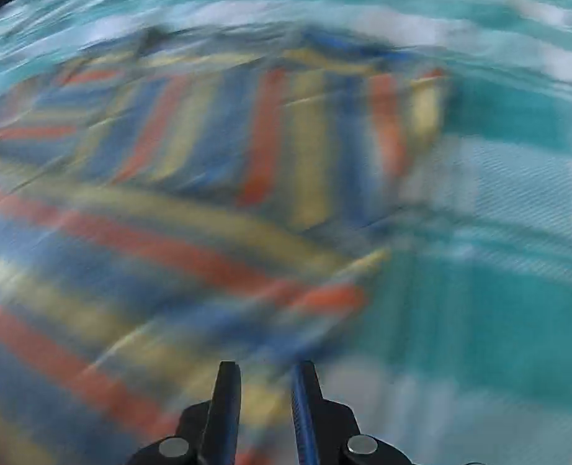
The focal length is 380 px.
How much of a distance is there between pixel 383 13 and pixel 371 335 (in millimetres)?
324

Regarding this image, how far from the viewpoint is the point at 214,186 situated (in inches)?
8.69

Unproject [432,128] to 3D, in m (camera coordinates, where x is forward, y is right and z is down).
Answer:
(0.234, 0.096, -0.070)

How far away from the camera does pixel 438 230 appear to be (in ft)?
0.634

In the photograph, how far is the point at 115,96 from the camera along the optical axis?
30.4 centimetres

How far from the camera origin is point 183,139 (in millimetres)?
250

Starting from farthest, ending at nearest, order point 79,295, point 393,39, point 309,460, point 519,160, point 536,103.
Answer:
1. point 393,39
2. point 536,103
3. point 519,160
4. point 79,295
5. point 309,460

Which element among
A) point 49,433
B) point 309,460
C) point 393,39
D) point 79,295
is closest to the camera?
point 309,460

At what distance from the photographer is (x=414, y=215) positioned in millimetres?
199

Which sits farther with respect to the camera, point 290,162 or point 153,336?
point 290,162

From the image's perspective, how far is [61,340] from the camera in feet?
0.572

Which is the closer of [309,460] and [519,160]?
[309,460]

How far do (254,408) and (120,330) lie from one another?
7.9 cm

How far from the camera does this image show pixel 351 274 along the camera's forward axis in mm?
181

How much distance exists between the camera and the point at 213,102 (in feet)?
0.883

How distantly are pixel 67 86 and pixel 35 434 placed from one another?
1.143 ft

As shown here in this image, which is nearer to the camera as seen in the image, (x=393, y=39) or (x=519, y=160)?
(x=519, y=160)

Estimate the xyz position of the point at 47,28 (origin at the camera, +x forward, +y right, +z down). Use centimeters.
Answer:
(52.3, -41.7, -38.5)

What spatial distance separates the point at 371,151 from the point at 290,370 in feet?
0.451

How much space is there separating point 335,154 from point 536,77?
209mm

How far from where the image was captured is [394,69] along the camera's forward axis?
0.883 feet

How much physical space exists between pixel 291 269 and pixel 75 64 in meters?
0.379

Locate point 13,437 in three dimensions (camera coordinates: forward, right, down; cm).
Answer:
(14.4, -14.6, 10.6)
